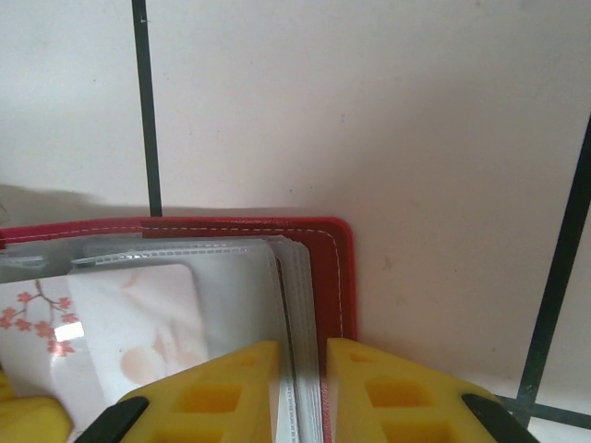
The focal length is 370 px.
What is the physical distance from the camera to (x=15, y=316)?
100 millimetres

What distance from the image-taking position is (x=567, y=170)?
0.071 m

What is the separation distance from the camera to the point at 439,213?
8.0 cm

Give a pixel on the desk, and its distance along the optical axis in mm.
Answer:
[369, 110], 78 mm

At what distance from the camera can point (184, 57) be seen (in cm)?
8.7

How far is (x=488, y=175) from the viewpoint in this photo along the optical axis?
0.075 meters

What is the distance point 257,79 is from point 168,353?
75 millimetres

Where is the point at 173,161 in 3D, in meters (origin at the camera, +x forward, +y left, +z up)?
(0.096, 0.032, 0.017)

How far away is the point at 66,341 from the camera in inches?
3.97

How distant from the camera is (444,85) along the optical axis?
0.073 m

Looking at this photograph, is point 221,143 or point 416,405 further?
point 221,143

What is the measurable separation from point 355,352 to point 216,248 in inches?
1.61

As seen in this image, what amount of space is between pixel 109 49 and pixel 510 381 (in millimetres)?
129

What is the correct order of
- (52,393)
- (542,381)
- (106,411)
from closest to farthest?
(106,411), (542,381), (52,393)

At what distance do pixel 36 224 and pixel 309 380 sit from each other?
9.9 cm

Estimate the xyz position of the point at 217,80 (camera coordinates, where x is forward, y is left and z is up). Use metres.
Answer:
(0.086, 0.018, 0.034)

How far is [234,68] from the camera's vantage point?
0.085 metres

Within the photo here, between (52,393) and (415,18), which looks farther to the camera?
(52,393)
